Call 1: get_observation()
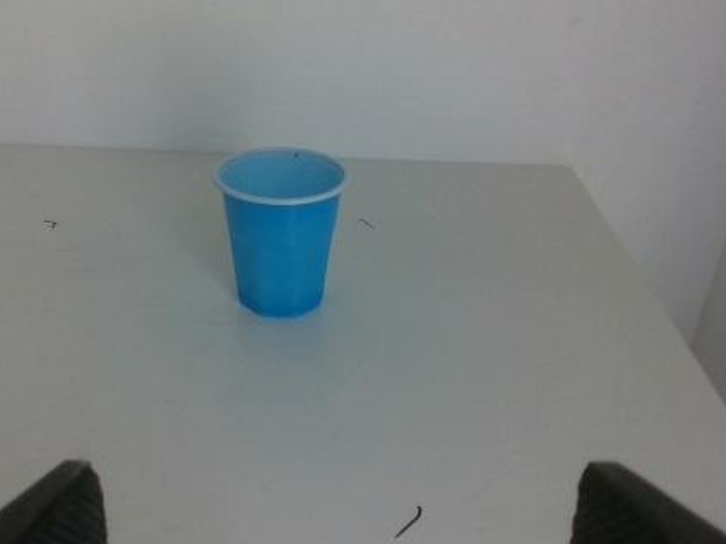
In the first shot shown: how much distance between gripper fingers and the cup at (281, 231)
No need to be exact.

~28 cm

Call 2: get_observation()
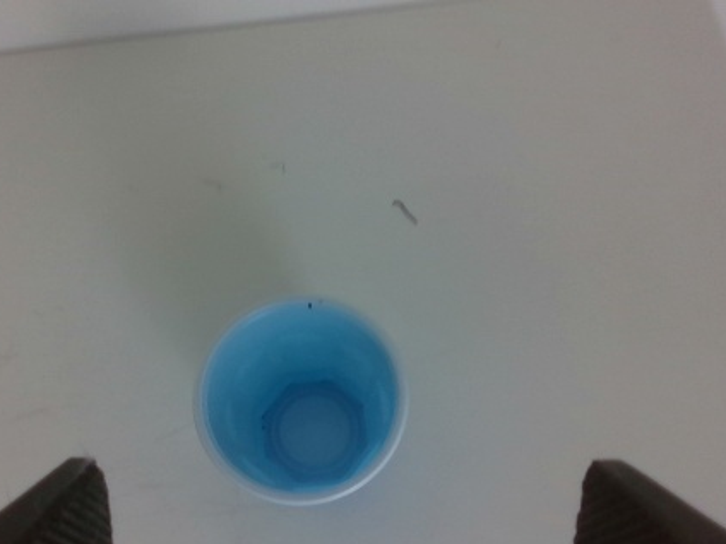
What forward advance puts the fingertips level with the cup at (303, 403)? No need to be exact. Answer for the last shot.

~20 cm

